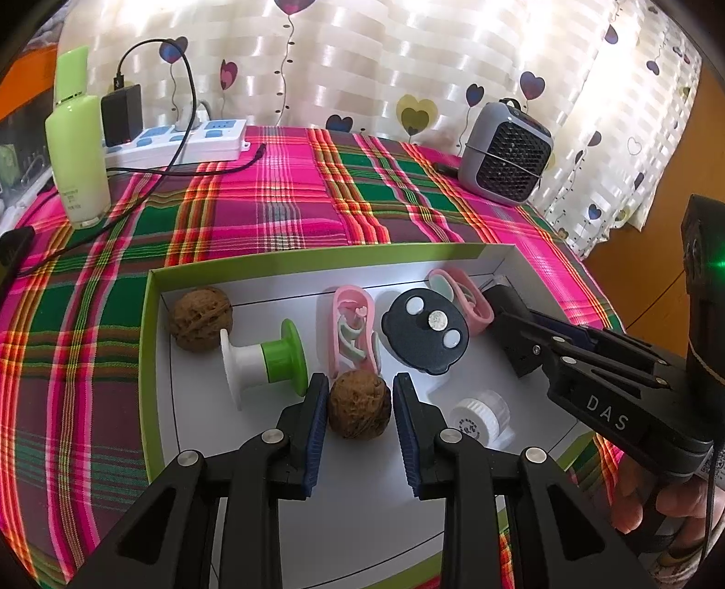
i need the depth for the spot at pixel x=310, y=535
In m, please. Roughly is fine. 0.08 metres
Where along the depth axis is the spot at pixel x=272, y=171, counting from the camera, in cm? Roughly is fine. 25 centimetres
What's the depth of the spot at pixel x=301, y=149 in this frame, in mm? 297 millimetres
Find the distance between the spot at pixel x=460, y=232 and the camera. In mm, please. 259 millimetres
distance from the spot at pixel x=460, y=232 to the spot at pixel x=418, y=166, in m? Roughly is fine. 0.14 metres
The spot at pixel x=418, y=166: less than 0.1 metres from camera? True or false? false
